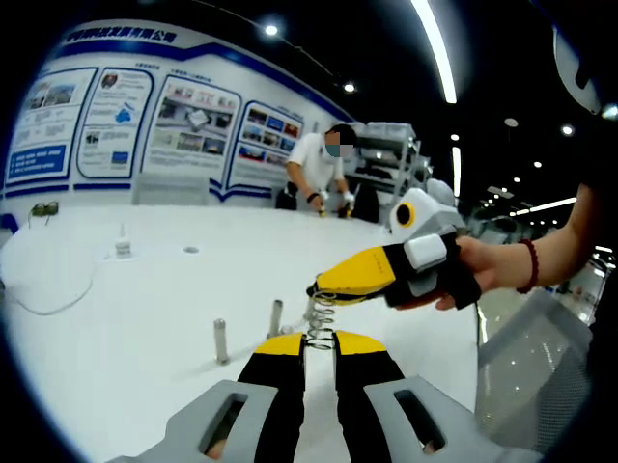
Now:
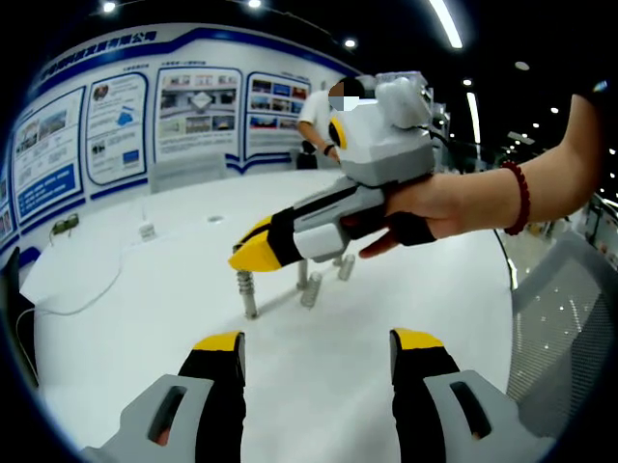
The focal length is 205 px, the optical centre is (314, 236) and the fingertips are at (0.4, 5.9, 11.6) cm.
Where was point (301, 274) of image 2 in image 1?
[273, 325]
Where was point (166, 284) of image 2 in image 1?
[138, 311]
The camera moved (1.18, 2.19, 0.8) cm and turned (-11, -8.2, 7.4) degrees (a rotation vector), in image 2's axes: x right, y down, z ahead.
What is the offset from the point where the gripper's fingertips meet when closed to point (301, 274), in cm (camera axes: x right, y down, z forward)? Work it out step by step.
Match in image 1: (273, 325)
Lens distortion: too large to triangulate
Depth ≈ 24.2 cm
Right of the camera = (x − centre x) × depth / focal length = (301 − 314) × 24.2 / 205 = -1.5 cm
Down from the camera = (y − centre y) × depth / focal length = (274 − 236) × 24.2 / 205 = 4.5 cm
From the fingertips = (right, down, depth) − fingertips = (-1.5, 4.5, 24.2) − (0.4, 5.9, 11.6) = (-1.9, -1.4, 12.6) cm
Between the fingers? no
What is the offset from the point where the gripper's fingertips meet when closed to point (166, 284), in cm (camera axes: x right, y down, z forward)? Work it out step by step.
Match in image 1: (138, 311)
Lens distortion: too large to triangulate
Depth ≈ 22.9 cm
Right of the camera ≈ -20.8 cm
Down from the camera ≈ 6.7 cm
From the fingertips = (right, down, depth) − fingertips = (-20.8, 6.7, 22.9) − (0.4, 5.9, 11.6) = (-21.2, 0.8, 11.3) cm
Between the fingers? no
